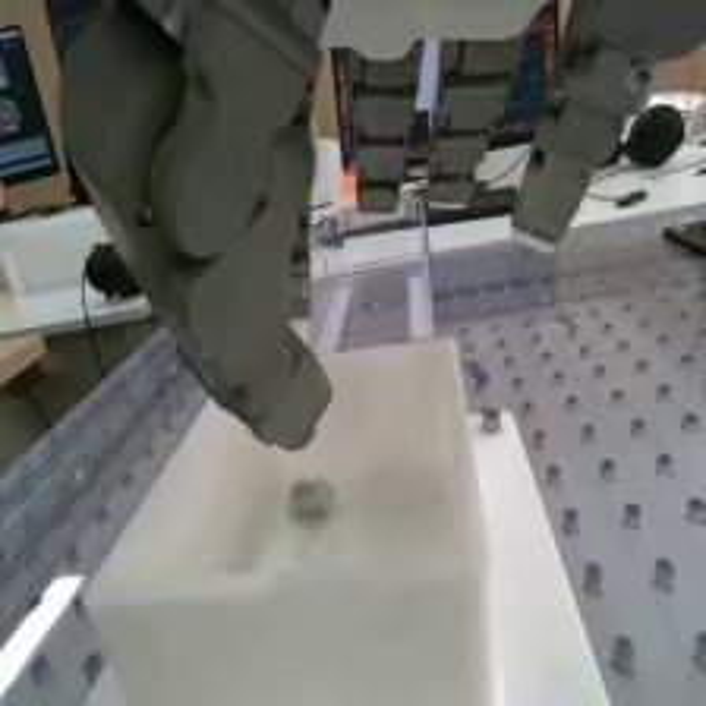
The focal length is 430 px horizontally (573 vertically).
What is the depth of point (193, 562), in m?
0.145
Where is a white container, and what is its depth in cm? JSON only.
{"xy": [316, 631], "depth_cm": 10.8}
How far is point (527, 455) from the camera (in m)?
0.217
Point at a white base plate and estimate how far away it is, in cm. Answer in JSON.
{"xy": [531, 553], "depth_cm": 16.3}
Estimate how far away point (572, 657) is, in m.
0.132
